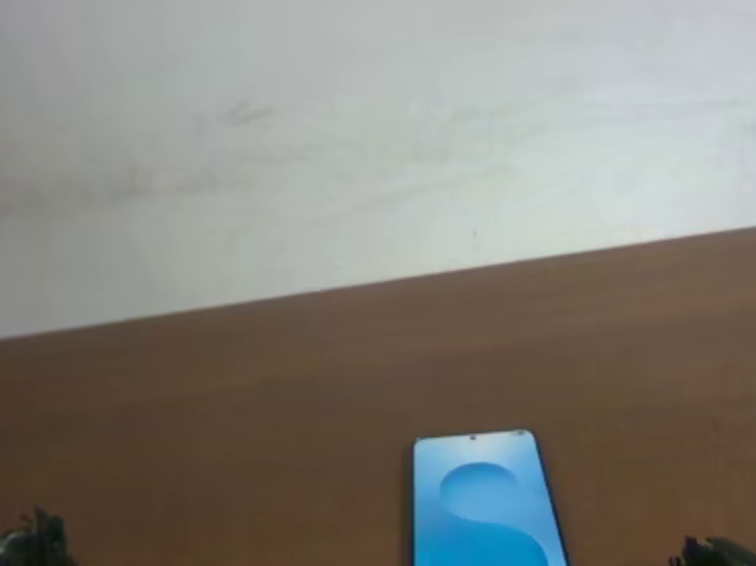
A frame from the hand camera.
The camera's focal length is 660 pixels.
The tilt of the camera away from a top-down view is 66°.
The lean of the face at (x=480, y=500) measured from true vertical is 89°.
